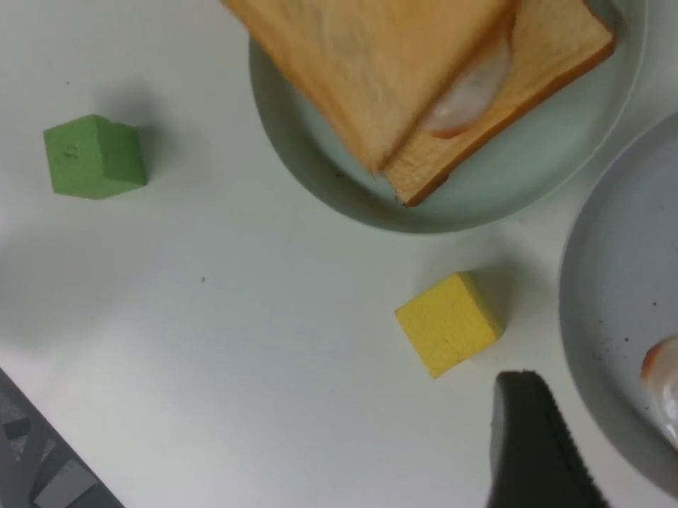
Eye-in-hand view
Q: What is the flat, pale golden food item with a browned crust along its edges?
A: It is a slice of bread.
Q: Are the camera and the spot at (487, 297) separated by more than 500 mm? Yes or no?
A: no
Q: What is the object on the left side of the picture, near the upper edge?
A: A green block.
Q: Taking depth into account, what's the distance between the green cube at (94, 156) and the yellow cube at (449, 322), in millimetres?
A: approx. 206 mm
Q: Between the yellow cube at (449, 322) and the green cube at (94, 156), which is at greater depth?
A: the green cube
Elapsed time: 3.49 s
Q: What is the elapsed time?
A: 3.49 s
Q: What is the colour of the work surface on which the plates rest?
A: The work surface is white.
